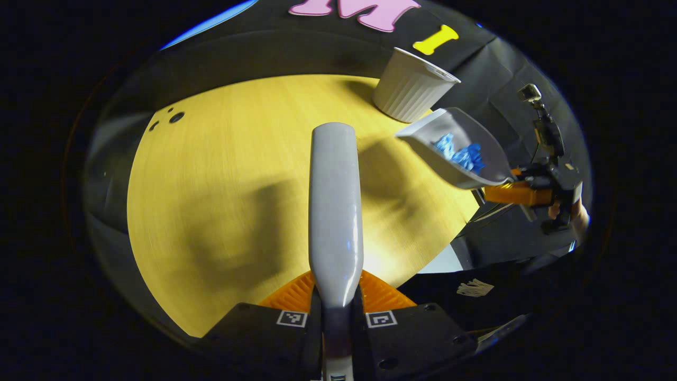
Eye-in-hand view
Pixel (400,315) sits six centimetres from the camera.
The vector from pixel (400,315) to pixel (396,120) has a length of fifty-five centimetres.
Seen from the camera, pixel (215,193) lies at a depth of twenty-three centimetres.
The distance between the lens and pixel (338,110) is forty-one centimetres.
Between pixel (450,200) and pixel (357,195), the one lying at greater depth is pixel (450,200).
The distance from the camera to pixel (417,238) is thirty centimetres.
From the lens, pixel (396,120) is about forty-seven centimetres away.
